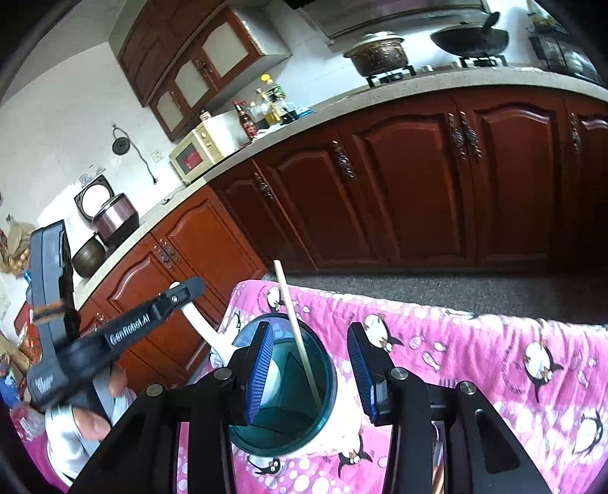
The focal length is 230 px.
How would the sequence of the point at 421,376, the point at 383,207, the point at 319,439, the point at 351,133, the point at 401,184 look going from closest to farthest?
1. the point at 319,439
2. the point at 421,376
3. the point at 351,133
4. the point at 401,184
5. the point at 383,207

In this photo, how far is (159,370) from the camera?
3.054ft

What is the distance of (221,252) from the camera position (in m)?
1.23

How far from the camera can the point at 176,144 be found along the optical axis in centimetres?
142.4

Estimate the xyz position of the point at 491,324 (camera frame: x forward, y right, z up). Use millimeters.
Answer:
(176, 184, -54)

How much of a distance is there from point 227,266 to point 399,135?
1.06 metres

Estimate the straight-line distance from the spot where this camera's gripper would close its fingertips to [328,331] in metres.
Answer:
0.18

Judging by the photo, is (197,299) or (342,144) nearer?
(342,144)

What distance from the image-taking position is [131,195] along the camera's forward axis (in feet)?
3.92

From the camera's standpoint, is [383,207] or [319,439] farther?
[383,207]

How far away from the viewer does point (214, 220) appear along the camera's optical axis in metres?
1.18

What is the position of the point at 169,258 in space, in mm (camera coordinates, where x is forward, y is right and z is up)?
(990, -659, 54)

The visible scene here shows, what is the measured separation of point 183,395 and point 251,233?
4.200ft

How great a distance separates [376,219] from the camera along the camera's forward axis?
2.840 ft

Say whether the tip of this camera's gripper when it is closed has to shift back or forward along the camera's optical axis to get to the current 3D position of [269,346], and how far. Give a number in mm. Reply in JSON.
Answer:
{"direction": "back", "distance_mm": 21}

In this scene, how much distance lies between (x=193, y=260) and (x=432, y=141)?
1.14m

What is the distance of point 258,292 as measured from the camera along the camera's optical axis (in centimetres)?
41.9

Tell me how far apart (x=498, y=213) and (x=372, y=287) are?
66.3cm

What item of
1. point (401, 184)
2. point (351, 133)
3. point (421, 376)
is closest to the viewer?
point (421, 376)

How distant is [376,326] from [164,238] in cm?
106.2

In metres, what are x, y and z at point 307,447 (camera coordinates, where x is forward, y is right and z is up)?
(0.138, 0.001, -0.131)

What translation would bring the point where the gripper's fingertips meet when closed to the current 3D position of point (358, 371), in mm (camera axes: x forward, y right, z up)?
(-40, 21, -5)

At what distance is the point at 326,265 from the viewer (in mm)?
1203

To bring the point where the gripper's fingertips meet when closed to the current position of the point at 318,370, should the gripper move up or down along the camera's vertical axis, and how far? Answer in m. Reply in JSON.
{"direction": "down", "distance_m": 0.048}

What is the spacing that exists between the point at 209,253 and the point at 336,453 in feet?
3.76

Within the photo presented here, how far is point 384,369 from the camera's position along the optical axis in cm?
8.1
